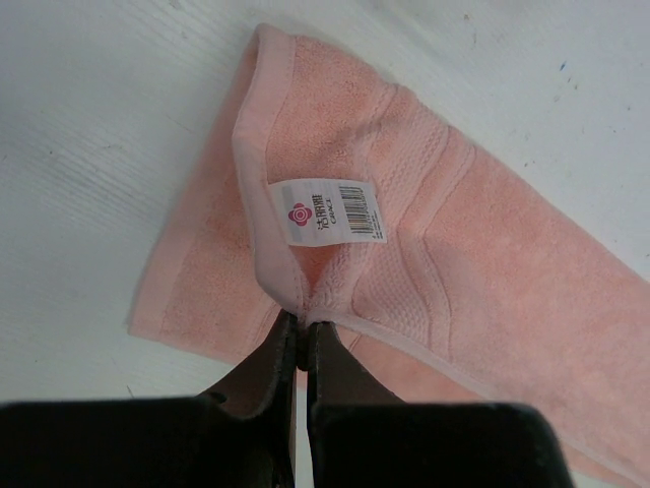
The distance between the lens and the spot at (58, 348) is 211 mm.
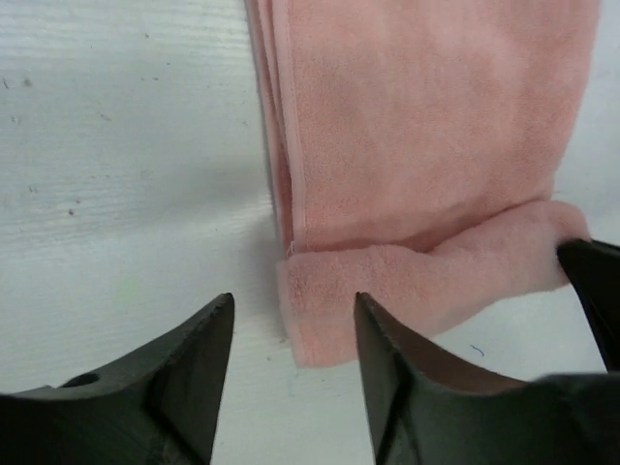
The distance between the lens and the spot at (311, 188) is 203 mm.
